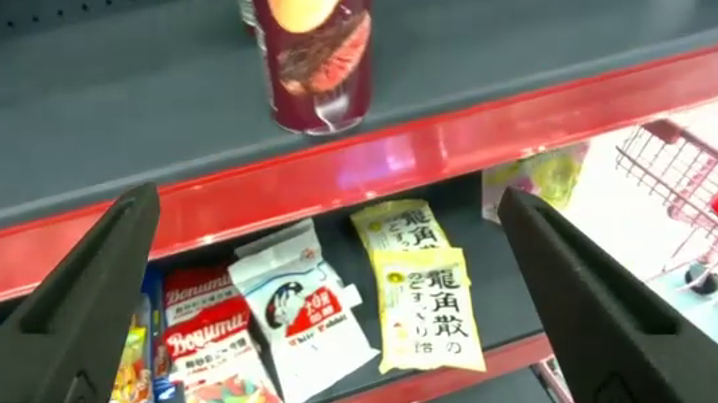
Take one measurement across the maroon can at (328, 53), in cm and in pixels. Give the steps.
Actual size ≈ 5.7 cm
Opposite edges: (262, 53), (369, 53)
Size in the image = 369 − 262 = 107 px
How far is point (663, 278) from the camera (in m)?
1.156
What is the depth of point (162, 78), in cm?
34.0
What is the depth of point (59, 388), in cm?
7.3
